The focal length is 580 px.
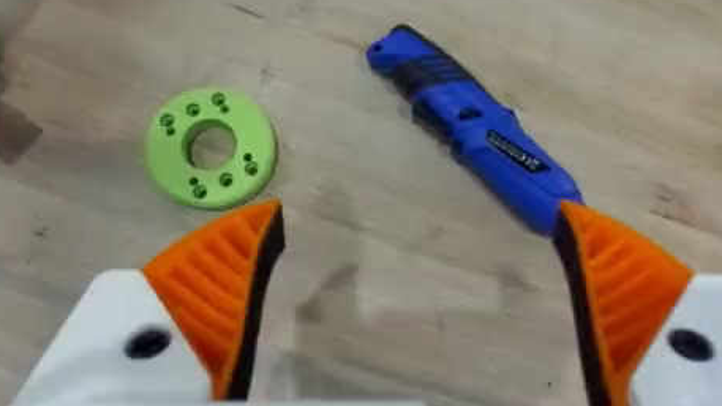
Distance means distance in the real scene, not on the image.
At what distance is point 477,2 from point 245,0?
7.38 inches

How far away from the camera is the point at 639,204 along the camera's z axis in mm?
443

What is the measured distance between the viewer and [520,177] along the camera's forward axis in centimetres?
39.7

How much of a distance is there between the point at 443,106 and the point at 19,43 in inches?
12.50

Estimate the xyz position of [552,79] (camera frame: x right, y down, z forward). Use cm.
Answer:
(15.6, -10.1, 45.7)

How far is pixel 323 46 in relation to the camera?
0.454 m

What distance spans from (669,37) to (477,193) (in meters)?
0.220

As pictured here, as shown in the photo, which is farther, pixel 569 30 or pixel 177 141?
pixel 569 30

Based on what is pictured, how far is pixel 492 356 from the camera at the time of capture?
16.49 inches

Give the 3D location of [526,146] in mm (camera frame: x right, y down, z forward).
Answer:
(118, -41, 403)

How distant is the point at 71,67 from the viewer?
44.2 cm

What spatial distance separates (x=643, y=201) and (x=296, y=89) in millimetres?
287

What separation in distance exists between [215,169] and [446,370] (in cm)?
21.7

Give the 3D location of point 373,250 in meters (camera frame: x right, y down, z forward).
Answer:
(0.010, 0.035, 0.428)

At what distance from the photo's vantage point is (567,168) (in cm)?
44.5

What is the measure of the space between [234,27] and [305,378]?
0.269 m

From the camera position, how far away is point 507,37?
18.20 inches

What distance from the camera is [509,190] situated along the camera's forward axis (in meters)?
0.404

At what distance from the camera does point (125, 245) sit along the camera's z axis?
0.422 meters

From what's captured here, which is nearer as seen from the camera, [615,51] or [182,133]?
[182,133]
